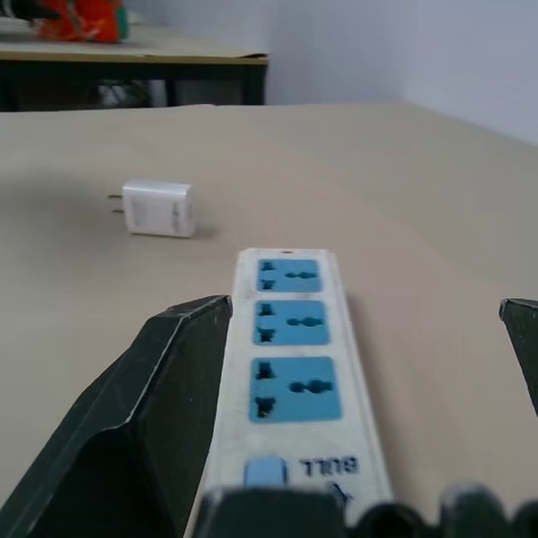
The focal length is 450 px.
Q1. To crop the power strip at column 295, row 419 out of the photo while keeping the small white boxy charger at column 156, row 207, which edge should you trim from: top or bottom?
A. top
B. bottom
A1. B

Q2. Which way, left or right in the camera's view, would the power strip at column 295, row 419 move if kicked on the side turned toward the small white boxy charger at column 156, row 207?
A. right
B. left
A2. A

Q3. Starting at the camera, which would the arm touch after the shorter straight move, the small white boxy charger at column 156, row 207 or the power strip at column 295, row 419?
A. the power strip
B. the small white boxy charger
A3. A

Q4. Suppose a lens blur is added that grows stronger with distance from the camera. Which of the power strip at column 295, row 419 or the small white boxy charger at column 156, row 207 would be more blurred?
A. the power strip
B. the small white boxy charger
A4. B

Q5. A tool is carried from the small white boxy charger at column 156, row 207 straight over to the power strip at column 295, row 419. Does it head right or left in the picture?
A. left
B. right
A5. B

